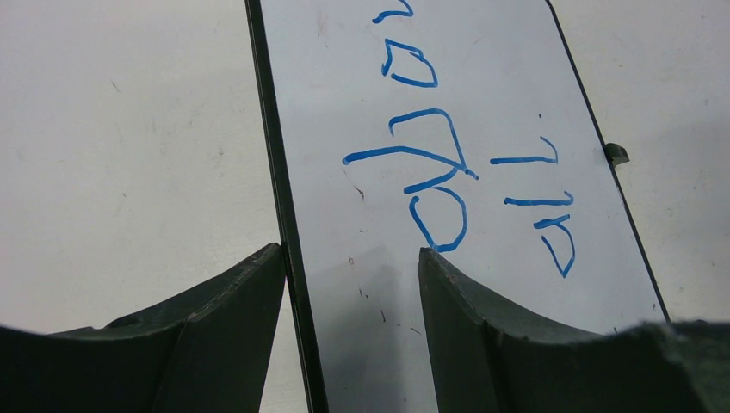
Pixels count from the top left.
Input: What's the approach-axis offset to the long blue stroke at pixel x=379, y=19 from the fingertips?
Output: 13.4 cm
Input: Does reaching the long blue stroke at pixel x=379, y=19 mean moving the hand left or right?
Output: Right
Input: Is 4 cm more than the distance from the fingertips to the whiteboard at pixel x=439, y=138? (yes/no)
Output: No
